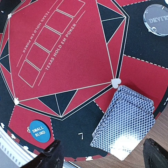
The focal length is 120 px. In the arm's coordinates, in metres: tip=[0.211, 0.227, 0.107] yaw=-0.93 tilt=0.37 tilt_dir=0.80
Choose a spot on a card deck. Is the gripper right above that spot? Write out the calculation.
Card deck: pixel (126, 117)
Going straight down, the gripper lands at: (106, 121)
Gap right in the picture ≈ 0.027 m
Gap up in the picture ≈ 0.003 m
Picture right, in the arm's axes = (cos(yaw), sin(yaw)) = (cos(-0.93), sin(-0.93)) = (0.598, -0.802)
Picture up, in the arm's axes = (-sin(yaw), cos(yaw)) = (0.802, 0.598)
Move = gap right * picture right + gap up * picture up = 0.027 * (0.598, -0.802) + 0.003 * (0.802, 0.598) = (0.019, -0.020) m
New position = tip + move = (0.211, 0.227) + (0.019, -0.020) = (0.230, 0.207) m
Length of the move = sqrt(0.019^2 + (-0.020)^2) = 0.028 m
Lined up (within 0.02 m)? 0.028 >= 0.02, so no
